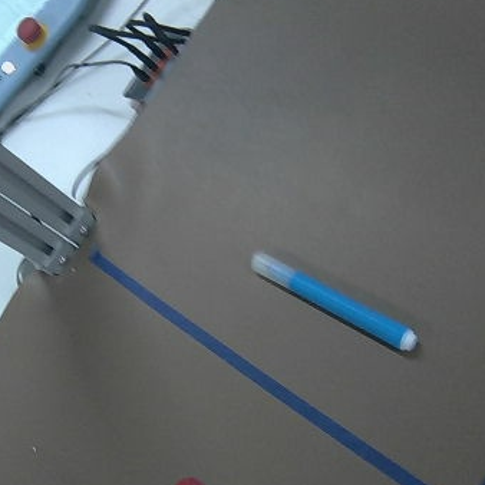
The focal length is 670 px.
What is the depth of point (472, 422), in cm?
43.7
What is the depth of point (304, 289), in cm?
51.0
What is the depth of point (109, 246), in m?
0.59
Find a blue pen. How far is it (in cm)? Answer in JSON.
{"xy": [373, 323], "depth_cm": 47.7}
